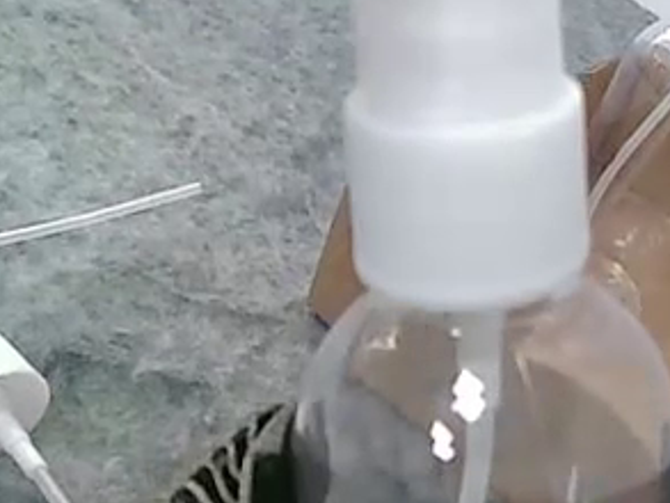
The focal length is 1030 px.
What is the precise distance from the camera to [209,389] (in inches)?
10.06

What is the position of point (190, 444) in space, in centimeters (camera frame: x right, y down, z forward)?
(-3.2, 4.4, 24.4)

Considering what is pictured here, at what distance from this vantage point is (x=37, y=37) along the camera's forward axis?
341 mm

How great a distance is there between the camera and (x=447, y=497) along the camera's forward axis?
10.7 centimetres

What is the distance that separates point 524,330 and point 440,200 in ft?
0.06

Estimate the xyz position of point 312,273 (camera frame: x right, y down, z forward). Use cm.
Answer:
(-0.6, 0.6, 29.2)

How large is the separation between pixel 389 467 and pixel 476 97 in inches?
1.66

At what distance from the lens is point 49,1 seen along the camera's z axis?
1.176 ft

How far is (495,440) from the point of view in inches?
4.07

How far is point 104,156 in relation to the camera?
0.31 meters

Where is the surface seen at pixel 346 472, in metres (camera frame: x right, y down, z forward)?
(0.001, 0.024, 0.114)

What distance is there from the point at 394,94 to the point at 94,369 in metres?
0.18

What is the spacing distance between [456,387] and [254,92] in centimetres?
25.9

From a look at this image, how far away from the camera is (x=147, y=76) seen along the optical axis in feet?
1.11

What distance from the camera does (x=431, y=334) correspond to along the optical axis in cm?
10.2

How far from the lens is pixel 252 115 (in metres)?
0.34

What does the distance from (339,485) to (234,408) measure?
5.54 inches

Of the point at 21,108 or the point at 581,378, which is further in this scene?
the point at 21,108

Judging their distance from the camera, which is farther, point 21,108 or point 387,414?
point 21,108

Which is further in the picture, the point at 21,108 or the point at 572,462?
the point at 21,108

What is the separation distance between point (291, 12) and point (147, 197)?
0.15m
